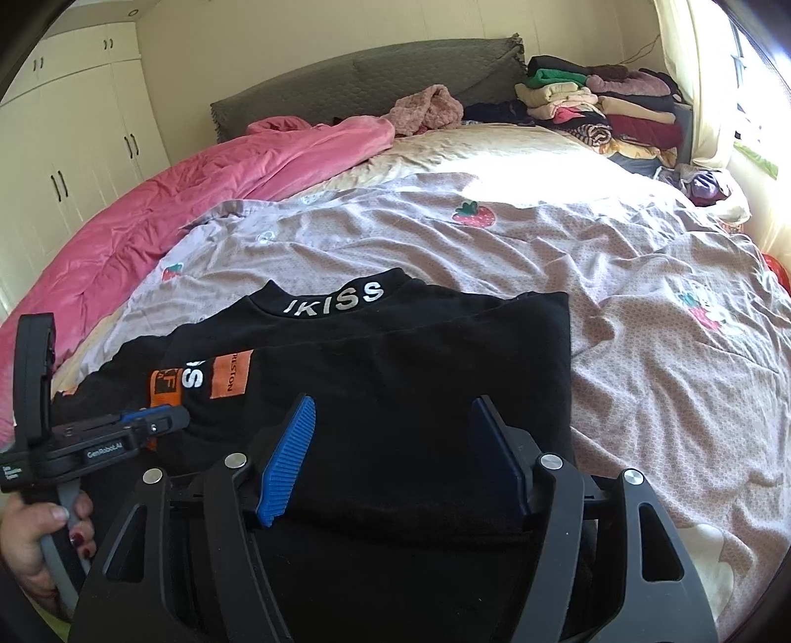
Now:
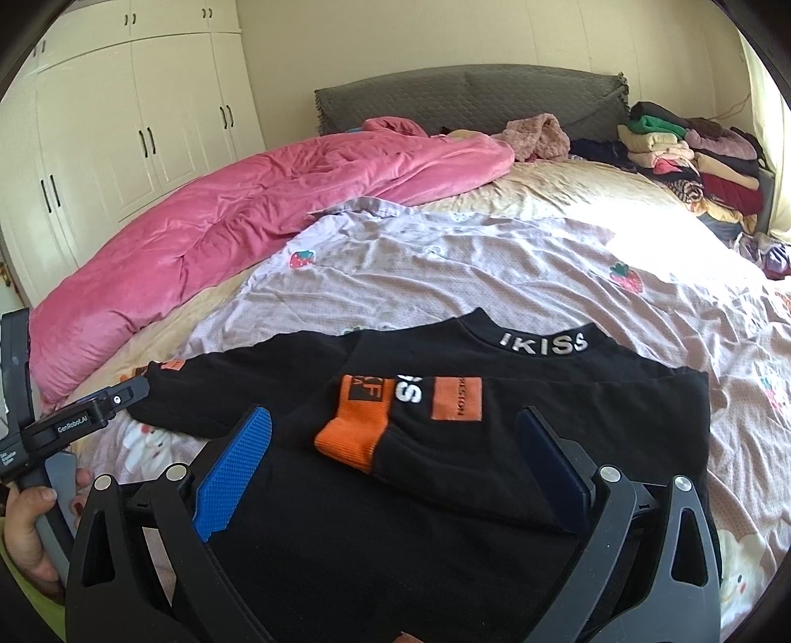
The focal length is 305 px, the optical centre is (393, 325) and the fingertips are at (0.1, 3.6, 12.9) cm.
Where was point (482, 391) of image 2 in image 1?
[250, 364]
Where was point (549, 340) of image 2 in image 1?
[333, 297]
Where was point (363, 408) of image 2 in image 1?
[164, 400]
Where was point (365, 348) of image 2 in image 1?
[177, 343]
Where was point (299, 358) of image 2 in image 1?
[134, 363]
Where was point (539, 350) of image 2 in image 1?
[321, 310]
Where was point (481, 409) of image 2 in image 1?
[246, 382]
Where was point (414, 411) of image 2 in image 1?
[197, 395]
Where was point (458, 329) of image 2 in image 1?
[248, 306]
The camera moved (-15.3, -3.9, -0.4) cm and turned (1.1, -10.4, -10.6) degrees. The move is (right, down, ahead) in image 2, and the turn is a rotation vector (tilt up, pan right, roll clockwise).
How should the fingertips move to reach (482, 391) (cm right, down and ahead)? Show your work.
In image 1: (250, 364)
Lens distortion: too large to triangulate
Estimated depth ≈ 24.8 cm
Right of the camera ≈ 7.7 cm
Down from the camera ≈ 5.7 cm
Offset = (right, down, depth) - fingertips = (7.7, 5.7, 24.8) - (0.1, 3.6, 12.9) = (7.6, 2.1, 11.9) cm
Between the fingers? no
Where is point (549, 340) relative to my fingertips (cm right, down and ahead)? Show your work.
In image 1: (333, 297)
Lens distortion: too large to triangulate
Estimated depth ≈ 27.3 cm
Right of the camera ≈ 15.4 cm
Down from the camera ≈ 1.5 cm
Offset = (right, down, depth) - fingertips = (15.4, 1.5, 27.3) - (0.1, 3.6, 12.9) = (15.3, -2.1, 14.4) cm
Between the fingers? no
